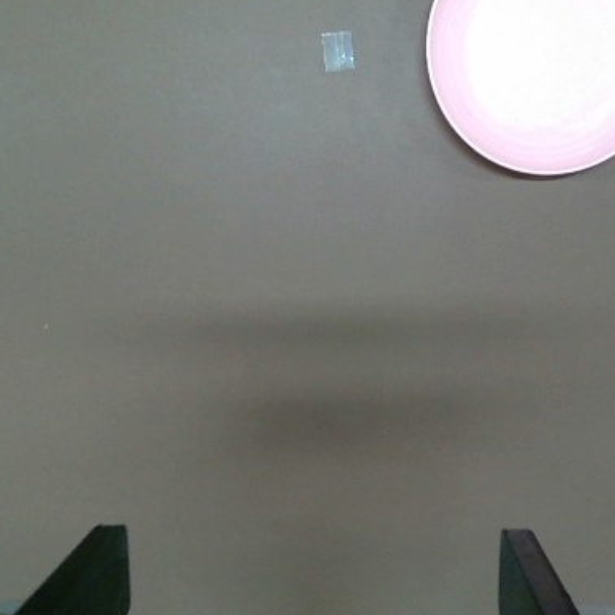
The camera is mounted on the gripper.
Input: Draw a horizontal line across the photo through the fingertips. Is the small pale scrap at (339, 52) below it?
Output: no
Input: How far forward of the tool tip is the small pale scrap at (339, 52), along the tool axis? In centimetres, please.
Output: 36.8 centimetres
